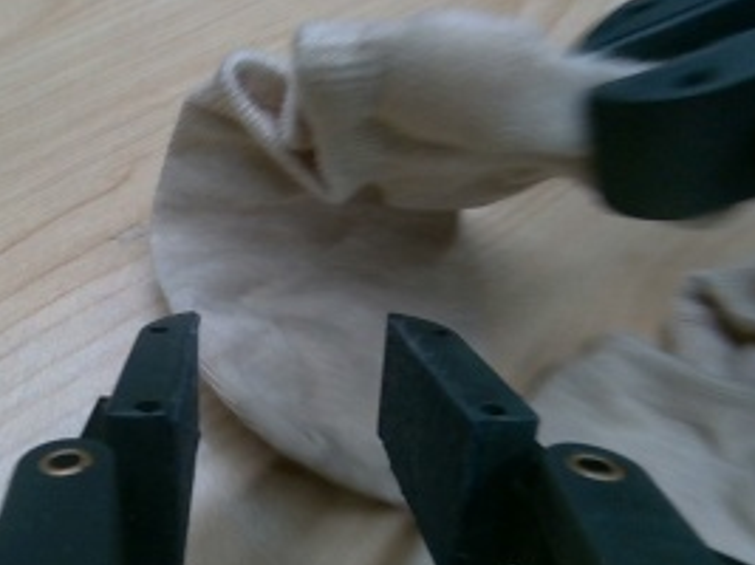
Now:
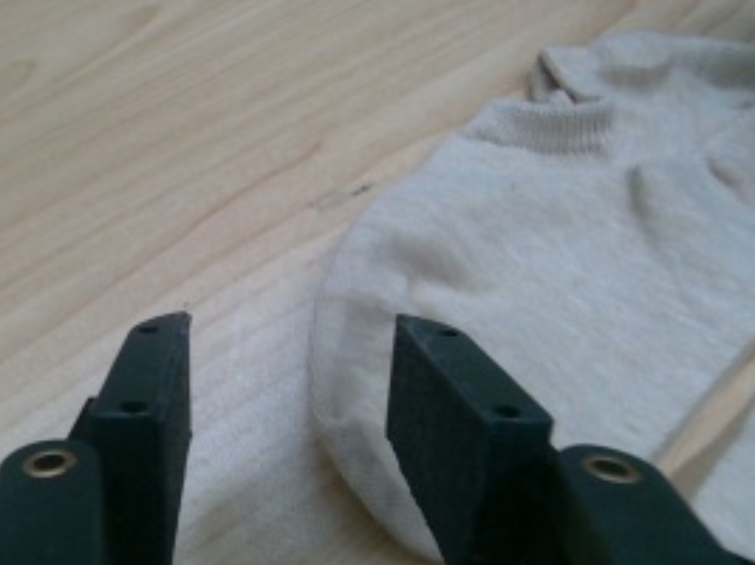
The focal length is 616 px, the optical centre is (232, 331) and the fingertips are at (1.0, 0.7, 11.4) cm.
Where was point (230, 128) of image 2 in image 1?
[40, 157]
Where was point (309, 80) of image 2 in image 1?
[126, 109]
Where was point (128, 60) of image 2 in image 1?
out of view
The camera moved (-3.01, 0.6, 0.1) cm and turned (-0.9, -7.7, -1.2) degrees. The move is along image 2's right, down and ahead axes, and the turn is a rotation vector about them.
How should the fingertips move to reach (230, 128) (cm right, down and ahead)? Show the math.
Same point in image 1: (40, 157)
Lens distortion: small
Without the rotation = (40, 157) rotated by (0.9, 7.7, 1.2) degrees = (131, 149)
Parallax in x = 131 - 230 = -99 px
Pixels from centre = 131 - 232 = -101 px
Depth = (focal length * move right - pixels from centre * move ahead) / parallax = (616 * (-3.01) - (-101) * 0.1) / (-99) = (-1854.16 - (-10.1)) / (-99) = -1844.06 / (-99) = 18.6 cm
Right of the camera = (x - centre x) * depth / focal length = (230 - 232) * 18.6 / 616 = -0.1 cm
Down from the camera = (y - centre y) * depth / focal length = (128 - 331) * 18.6 / 616 = -6.1 cm
Offset = (right, down, depth) - fingertips = (-0.1, -6.1, 18.6) - (1.0, 0.7, 11.4) = (-1.1, -6.8, 7.2) cm
Is that point where the fingertips would close? no
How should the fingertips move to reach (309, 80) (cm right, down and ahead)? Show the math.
Same point in image 1: (126, 109)
Lens distortion: small
Without the rotation = (126, 109) rotated by (0.9, 7.7, 1.2) degrees = (214, 100)
Parallax in x = 214 - 309 = -95 px
Pixels from centre = 214 - 232 = -18 px
Depth = (focal length * move right - pixels from centre * move ahead) / parallax = (616 * (-3.01) - (-18) * 0.1) / (-95) = (-1854.16 - (-1.8)) / (-95) = -1852.36 / (-95) = 19.5 cm
Right of the camera = (x - centre x) * depth / focal length = (309 - 232) * 19.5 / 616 = 2.4 cm
Down from the camera = (y - centre y) * depth / focal length = (80 - 331) * 19.5 / 616 = -7.9 cm
Offset = (right, down, depth) - fingertips = (2.4, -7.9, 19.5) - (1.0, 0.7, 11.4) = (1.4, -8.6, 8.1) cm
Is that point where the fingertips would close? no
